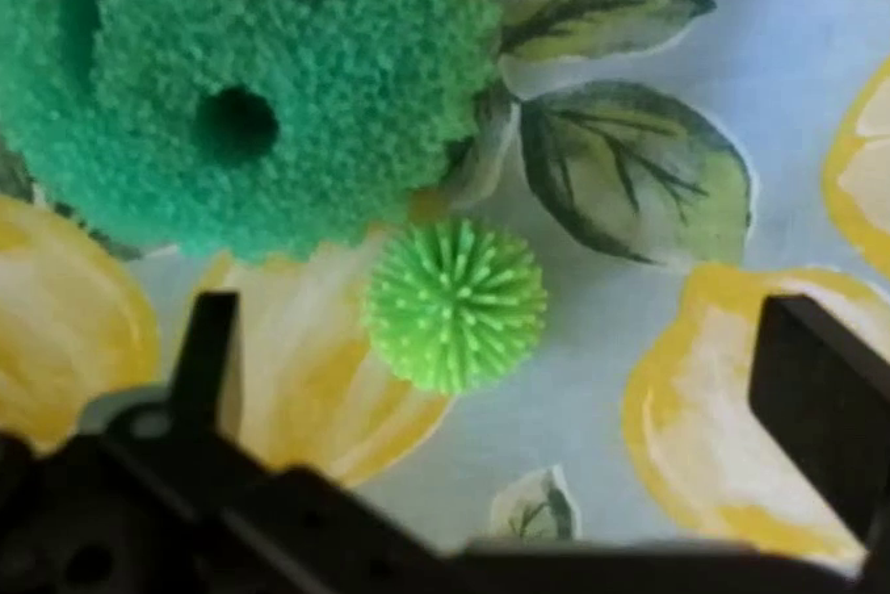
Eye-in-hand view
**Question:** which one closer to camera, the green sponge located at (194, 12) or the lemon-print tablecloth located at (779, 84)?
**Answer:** the green sponge

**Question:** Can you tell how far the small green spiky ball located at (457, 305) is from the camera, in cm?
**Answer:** 19.6 cm

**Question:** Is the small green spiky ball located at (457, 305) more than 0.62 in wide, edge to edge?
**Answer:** yes

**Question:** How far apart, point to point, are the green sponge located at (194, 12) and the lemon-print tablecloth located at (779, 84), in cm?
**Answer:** 12.1 cm

